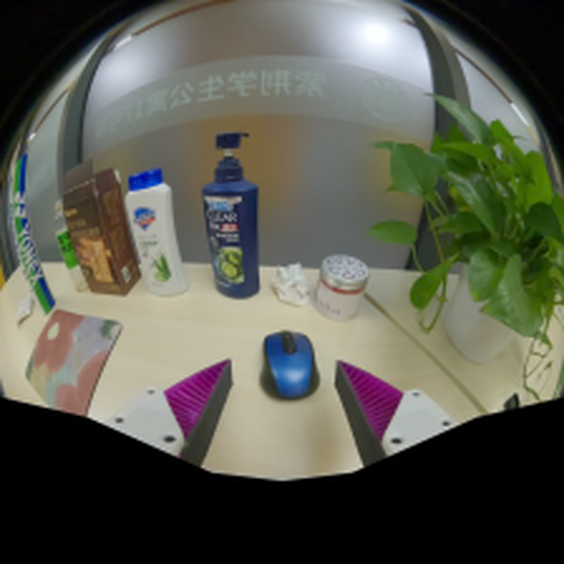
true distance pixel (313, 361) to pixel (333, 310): 0.103 meters
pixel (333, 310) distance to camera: 0.299 meters
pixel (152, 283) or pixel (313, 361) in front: pixel (313, 361)
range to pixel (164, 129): 0.337 meters
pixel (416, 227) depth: 0.456 meters
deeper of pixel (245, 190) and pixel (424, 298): pixel (245, 190)
